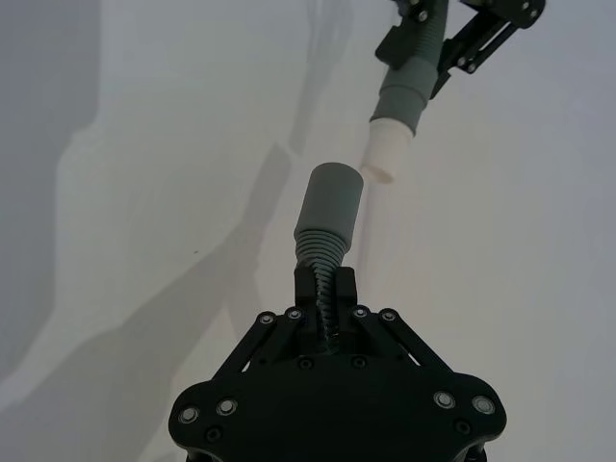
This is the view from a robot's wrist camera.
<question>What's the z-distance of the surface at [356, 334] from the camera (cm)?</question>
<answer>14.8 centimeters</answer>
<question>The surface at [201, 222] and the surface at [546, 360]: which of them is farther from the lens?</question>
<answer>the surface at [546, 360]</answer>
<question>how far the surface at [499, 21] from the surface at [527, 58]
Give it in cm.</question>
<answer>25.0 centimeters</answer>
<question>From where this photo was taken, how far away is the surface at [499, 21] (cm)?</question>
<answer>20.8 centimeters</answer>
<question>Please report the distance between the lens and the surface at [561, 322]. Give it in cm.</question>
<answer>36.7 centimeters</answer>
